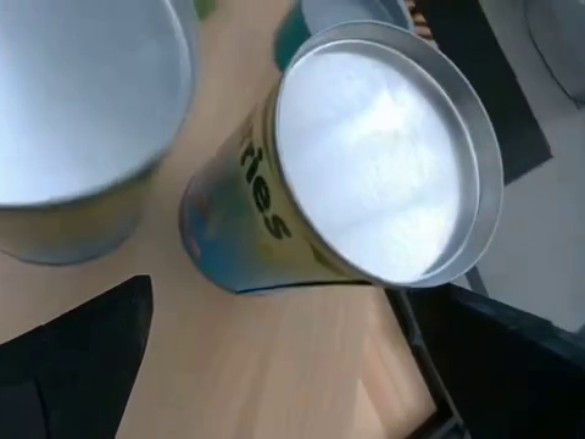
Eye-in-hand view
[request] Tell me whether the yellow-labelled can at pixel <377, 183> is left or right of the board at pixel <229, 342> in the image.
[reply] right
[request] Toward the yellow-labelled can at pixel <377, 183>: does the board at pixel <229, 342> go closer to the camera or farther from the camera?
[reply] closer
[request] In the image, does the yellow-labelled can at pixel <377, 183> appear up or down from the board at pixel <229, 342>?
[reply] up
